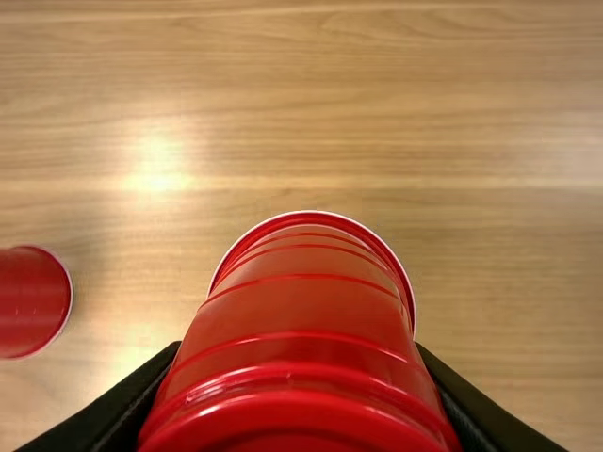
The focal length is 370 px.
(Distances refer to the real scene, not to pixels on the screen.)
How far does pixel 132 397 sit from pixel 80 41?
409 mm

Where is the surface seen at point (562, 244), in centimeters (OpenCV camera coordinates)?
(21.9, 1.4, 29.6)

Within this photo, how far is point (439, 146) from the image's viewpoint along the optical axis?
318 mm

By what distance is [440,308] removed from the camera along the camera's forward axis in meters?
0.292

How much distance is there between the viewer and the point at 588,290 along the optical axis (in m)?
0.289

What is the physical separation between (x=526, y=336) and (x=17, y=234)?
1.443ft

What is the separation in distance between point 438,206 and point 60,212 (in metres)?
0.332

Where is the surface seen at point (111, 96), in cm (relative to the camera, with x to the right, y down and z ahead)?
(-17.5, -12.5, 34.5)

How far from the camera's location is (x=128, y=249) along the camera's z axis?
31.6cm

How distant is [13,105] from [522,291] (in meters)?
0.489

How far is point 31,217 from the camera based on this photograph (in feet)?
1.072

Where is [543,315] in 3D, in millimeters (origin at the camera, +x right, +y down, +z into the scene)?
(197, 70, 287)

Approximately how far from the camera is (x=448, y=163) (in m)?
0.315

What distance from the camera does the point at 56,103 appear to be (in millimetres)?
347

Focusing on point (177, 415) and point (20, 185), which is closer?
point (177, 415)

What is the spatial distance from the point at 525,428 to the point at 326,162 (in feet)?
0.922

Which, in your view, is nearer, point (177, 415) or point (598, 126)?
point (177, 415)

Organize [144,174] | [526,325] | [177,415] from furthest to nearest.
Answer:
[144,174] > [526,325] > [177,415]

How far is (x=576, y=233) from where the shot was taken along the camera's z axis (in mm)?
298

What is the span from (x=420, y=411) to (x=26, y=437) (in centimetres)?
35.5

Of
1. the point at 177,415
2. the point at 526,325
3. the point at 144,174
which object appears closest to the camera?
the point at 177,415

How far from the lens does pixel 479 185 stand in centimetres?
30.9

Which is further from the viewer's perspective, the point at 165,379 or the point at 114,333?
the point at 114,333
